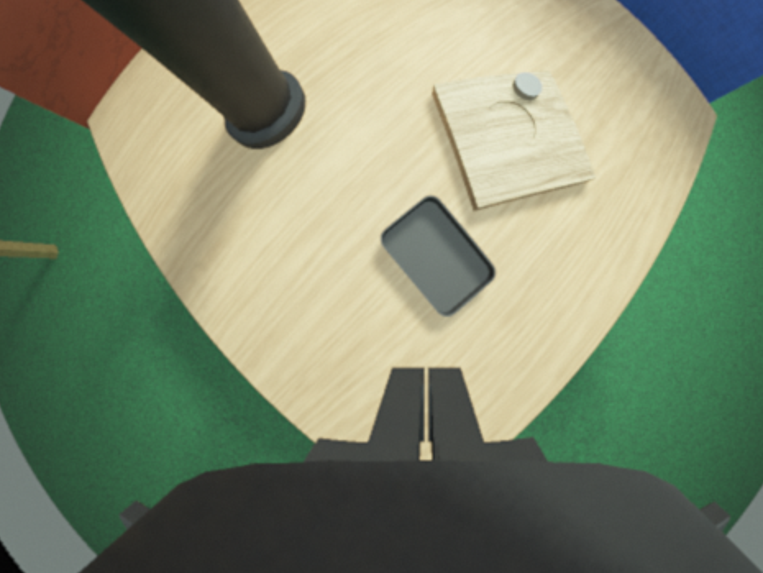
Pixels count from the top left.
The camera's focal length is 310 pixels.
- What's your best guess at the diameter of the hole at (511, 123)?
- 5.2 centimeters
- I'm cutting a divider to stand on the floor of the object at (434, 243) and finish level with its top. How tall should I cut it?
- 1.9 centimeters
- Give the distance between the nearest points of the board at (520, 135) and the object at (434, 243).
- 2.2 centimeters
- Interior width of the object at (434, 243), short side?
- 6.0 centimeters
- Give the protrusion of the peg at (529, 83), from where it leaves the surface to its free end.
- 1.0 centimeters
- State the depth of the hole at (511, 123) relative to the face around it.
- 0.3 centimeters
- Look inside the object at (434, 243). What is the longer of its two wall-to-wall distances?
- 9.0 centimeters
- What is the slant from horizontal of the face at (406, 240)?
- 0 deg
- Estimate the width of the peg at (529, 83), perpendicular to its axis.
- 2.9 centimeters
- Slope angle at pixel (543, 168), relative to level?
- 0 deg
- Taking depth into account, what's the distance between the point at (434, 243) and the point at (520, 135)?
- 13.6 centimeters
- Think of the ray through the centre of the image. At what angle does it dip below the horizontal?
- 85 deg
